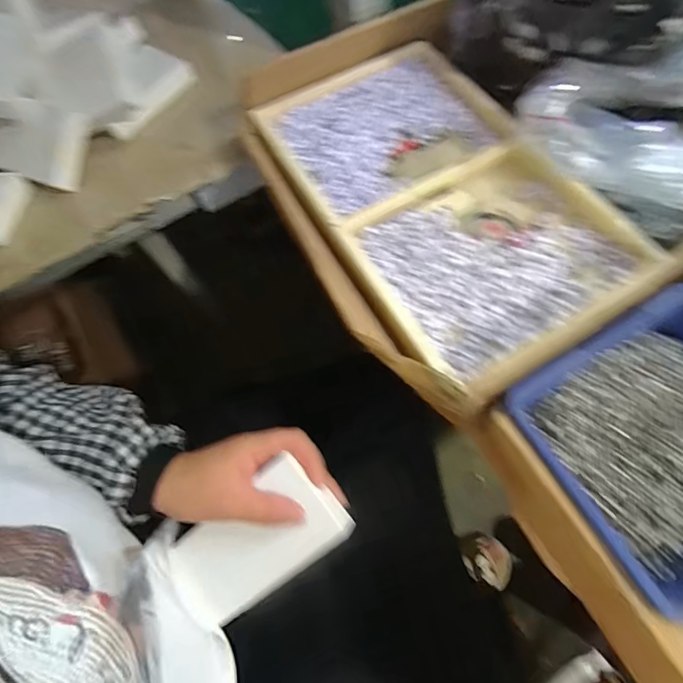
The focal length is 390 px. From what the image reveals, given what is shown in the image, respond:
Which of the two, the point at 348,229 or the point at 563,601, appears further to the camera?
the point at 563,601

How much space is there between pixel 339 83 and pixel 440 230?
7.44 inches

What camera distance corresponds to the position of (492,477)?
945 millimetres

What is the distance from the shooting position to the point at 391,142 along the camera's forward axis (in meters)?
0.357

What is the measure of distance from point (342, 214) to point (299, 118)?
123 millimetres

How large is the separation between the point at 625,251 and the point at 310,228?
248mm

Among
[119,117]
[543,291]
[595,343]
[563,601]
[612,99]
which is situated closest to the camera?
[595,343]

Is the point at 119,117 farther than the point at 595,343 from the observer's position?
Yes

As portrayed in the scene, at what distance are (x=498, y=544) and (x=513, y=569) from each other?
2.18 inches

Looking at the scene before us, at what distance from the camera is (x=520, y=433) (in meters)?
0.219

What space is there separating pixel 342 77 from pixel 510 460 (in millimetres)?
372

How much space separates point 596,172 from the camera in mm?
278

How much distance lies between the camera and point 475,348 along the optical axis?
28.0cm

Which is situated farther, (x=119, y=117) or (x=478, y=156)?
(x=119, y=117)

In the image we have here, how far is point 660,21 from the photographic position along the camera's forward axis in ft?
0.906

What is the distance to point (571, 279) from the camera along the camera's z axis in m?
0.294

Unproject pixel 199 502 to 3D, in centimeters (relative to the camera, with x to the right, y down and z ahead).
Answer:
(-10.2, 11.5, 29.7)

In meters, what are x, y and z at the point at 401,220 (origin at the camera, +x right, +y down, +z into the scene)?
(0.050, -0.101, 0.321)

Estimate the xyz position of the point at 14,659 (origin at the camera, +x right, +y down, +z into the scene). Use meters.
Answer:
(-0.141, 0.137, 0.185)

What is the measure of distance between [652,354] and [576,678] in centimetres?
50.6

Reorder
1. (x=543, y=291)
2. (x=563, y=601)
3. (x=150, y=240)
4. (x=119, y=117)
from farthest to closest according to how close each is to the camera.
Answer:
(x=563, y=601), (x=150, y=240), (x=119, y=117), (x=543, y=291)

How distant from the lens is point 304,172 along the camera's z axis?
0.348 metres

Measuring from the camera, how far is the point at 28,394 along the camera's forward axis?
0.314 meters
